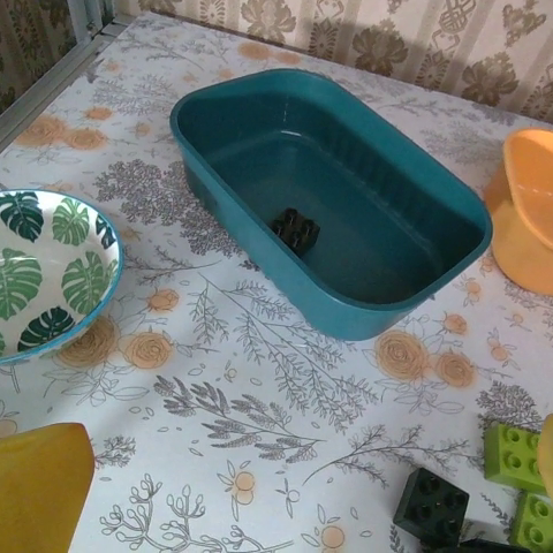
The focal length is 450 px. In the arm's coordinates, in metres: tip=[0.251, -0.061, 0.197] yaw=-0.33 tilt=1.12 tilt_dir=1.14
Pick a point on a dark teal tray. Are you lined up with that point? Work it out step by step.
Dark teal tray: pixel (440, 248)
Going straight down, the gripper lands at: (243, 550)
Offset right in the image ≈ 0.147 m
Offset up in the image ≈ 0.217 m
Image right, in the arm's axes = (cos(yaw), sin(yaw)) = (cos(-0.33), sin(-0.33)) = (0.946, -0.324)
Image up, in the arm's axes = (-sin(yaw), cos(yaw)) = (0.324, 0.946)
Move = offset right × image right + offset up × image up = 0.147 × (0.946, -0.324) + 0.217 × (0.324, 0.946) = (0.209, 0.158) m
New position = tip + move = (0.251, -0.061) + (0.209, 0.158) = (0.460, 0.097) m
Length of the move = √(0.209² + 0.158²) = 0.262 m
Lined up (within 0.02 m)? 0.262 ≥ 0.02, so no
